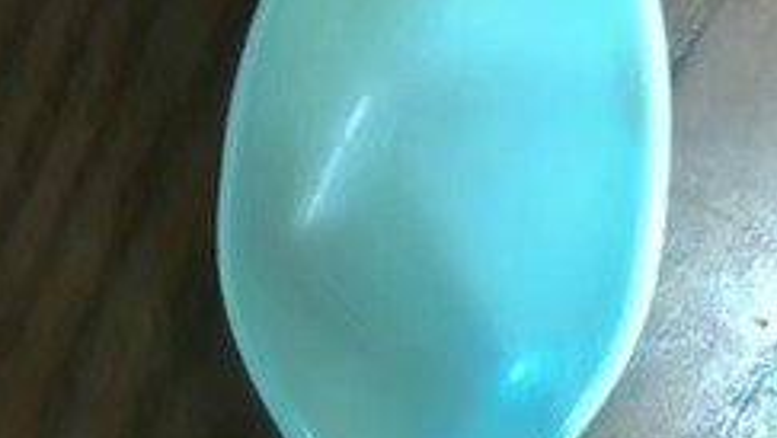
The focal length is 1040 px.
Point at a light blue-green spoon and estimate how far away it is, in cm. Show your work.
Position in the image: (442, 190)
Endpoints: (221, 276), (645, 318)
Size in the image = sqrt((645 - 221)^2 + (318 - 276)^2) = 426 px
Actual size ≈ 3.2 cm
Depth = focal length * actual size / size in the image = 1040 * 3.2 / 426 = 7.8 cm
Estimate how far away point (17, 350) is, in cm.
9.0
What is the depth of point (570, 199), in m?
0.08
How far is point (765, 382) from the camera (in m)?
0.09
